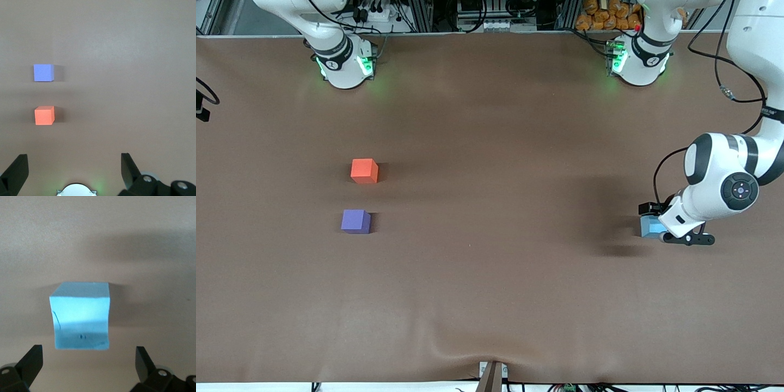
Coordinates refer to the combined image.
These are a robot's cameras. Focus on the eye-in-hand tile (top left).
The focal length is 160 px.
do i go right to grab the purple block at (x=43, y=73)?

Nope

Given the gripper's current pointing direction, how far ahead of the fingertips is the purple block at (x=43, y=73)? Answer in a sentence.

Projected onto the approach axis, the distance from the fingertips to the purple block at (x=43, y=73) comes to 41.4 cm.

